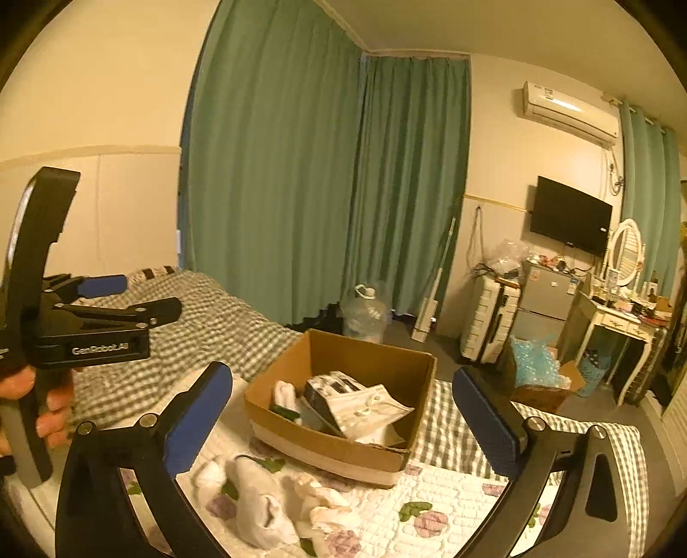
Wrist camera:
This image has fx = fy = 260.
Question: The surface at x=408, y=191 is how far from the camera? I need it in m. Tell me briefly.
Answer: 2.02 metres from the camera.

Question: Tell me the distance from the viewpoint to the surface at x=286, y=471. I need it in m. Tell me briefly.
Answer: It's 0.30 metres away.

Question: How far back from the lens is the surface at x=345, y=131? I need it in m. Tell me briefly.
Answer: Looks like 1.79 metres.

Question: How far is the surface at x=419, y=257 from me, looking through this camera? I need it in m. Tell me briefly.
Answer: The depth is 2.12 metres.

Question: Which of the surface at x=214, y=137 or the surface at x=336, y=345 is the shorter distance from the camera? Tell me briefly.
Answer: It looks like the surface at x=336, y=345 is nearer.

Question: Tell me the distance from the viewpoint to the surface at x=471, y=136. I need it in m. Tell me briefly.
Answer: Depth: 1.63 metres.

